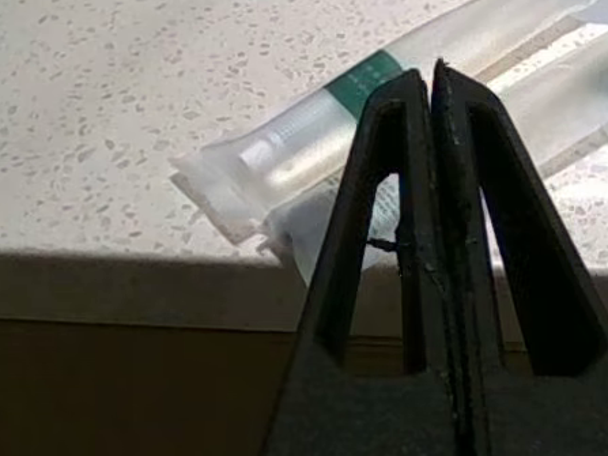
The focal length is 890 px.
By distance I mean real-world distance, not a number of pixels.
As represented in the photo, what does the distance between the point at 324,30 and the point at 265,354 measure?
0.14m

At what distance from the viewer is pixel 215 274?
29.6cm

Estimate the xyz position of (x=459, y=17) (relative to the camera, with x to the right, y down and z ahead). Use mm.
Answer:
(62, -85, 347)

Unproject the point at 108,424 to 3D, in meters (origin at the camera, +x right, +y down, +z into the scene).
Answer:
(-0.081, 0.080, 0.382)

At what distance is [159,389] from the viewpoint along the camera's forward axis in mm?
355

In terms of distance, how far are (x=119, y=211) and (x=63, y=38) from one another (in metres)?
0.11

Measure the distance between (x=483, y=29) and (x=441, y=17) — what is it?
19 millimetres

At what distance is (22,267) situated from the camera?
306mm

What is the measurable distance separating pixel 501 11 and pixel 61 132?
0.18 metres

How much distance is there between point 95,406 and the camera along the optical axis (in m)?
0.37

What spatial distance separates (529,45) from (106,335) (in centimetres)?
19.4

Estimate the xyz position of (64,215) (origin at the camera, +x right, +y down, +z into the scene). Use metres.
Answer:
(-0.081, -0.005, 0.308)

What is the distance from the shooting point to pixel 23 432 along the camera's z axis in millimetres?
398

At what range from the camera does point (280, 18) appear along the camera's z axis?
37.9cm

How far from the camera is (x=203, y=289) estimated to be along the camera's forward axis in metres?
0.30

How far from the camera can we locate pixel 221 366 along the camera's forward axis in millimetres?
338

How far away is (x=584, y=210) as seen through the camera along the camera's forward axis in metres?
0.28
